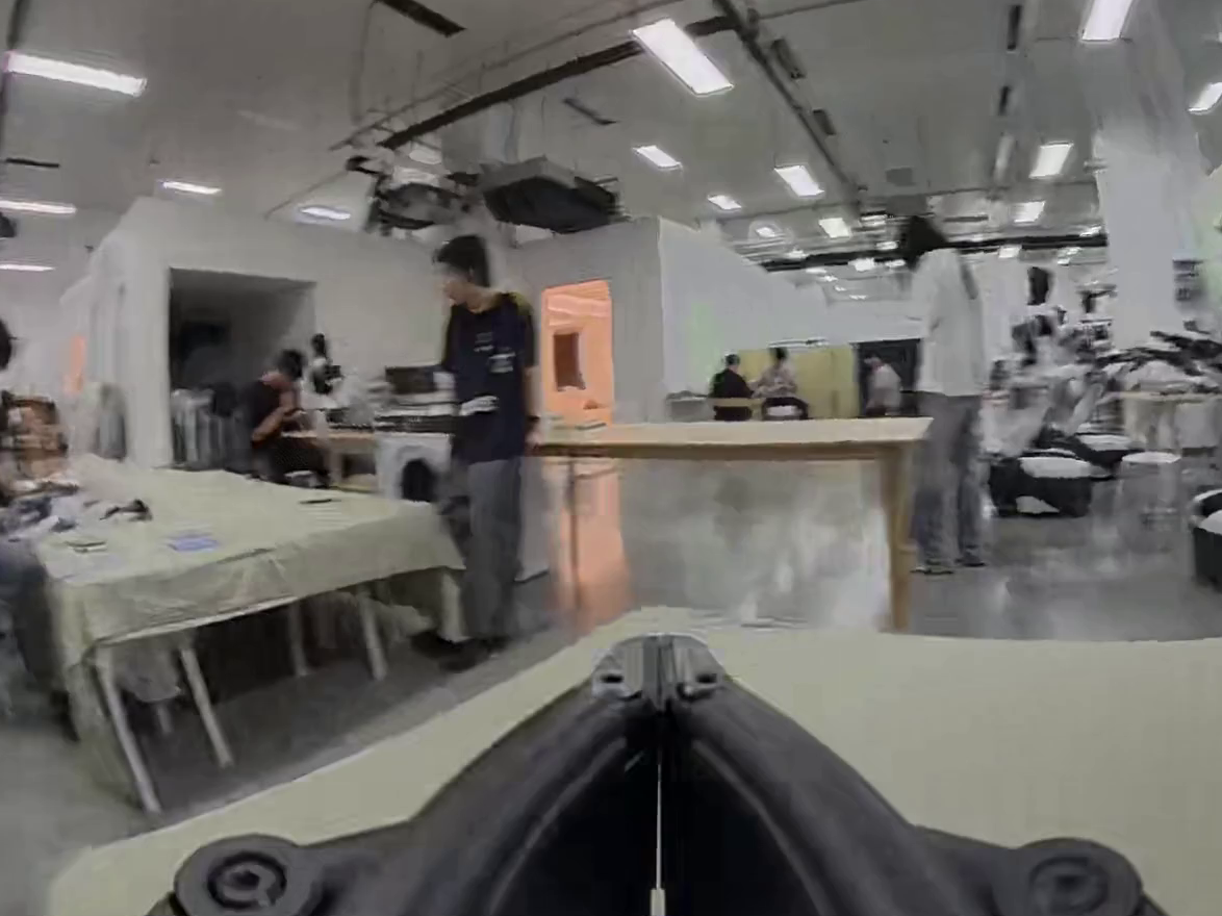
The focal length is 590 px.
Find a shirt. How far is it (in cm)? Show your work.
Position in the image: (487, 346)
Opposite edges: (488, 306), (488, 460)
Apparent size = 460 - 306 = 154 px
Real size ≈ 57.8 cm
Depth = focal length * real size / apparent size = 590 * 57.8 / 154 = 221.4 cm
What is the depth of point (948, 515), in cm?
253.6
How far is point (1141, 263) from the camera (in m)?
4.267
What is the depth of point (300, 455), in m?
3.265
